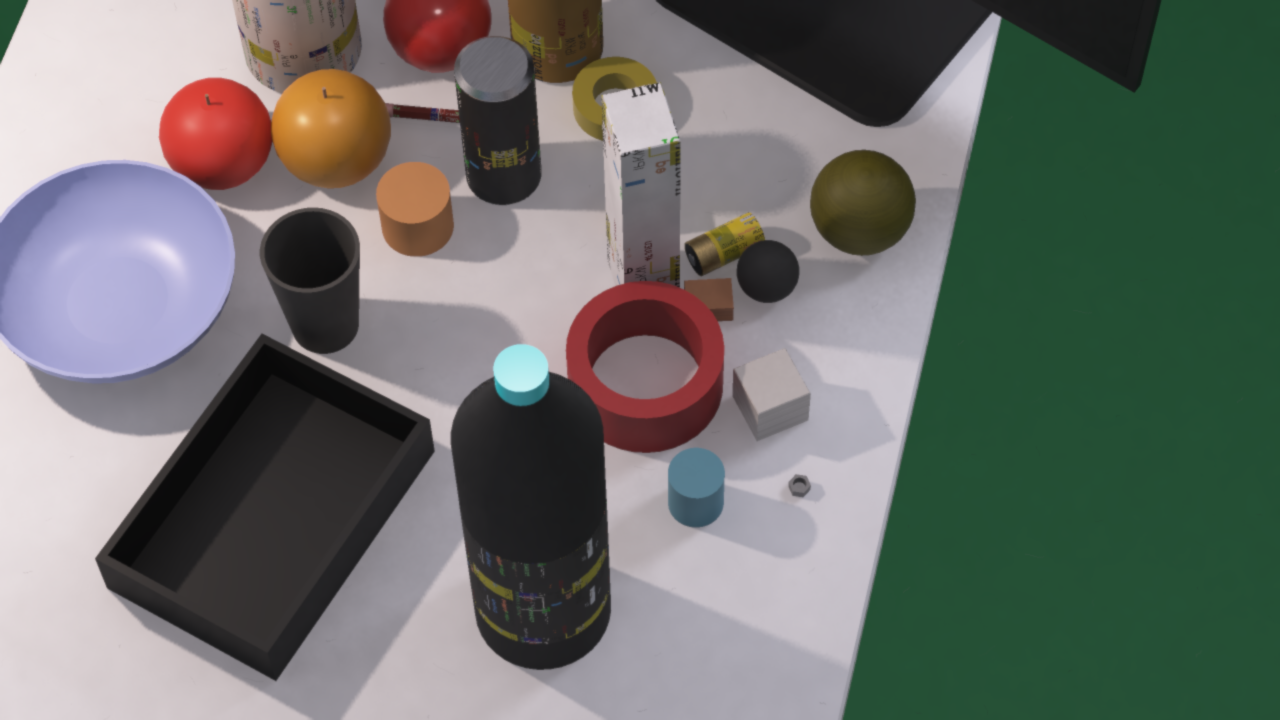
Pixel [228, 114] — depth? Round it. Pixel [228, 114] appears at a camera distance of 1.9 meters.
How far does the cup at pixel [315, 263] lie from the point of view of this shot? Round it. The cup at pixel [315, 263] sits 1.9 meters from the camera.
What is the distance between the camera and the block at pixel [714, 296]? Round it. The block at pixel [714, 296] appears at a camera distance of 1.9 meters.
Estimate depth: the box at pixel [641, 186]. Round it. Seen from the camera, the box at pixel [641, 186] lies at a depth of 1.8 meters.
